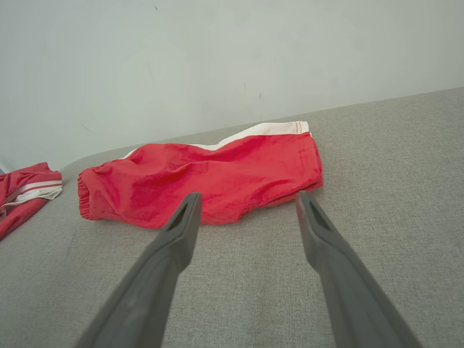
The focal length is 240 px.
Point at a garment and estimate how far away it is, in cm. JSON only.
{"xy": [248, 172], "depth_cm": 24.8}
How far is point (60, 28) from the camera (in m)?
0.561
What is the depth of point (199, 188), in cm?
24.8
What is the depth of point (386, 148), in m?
0.272
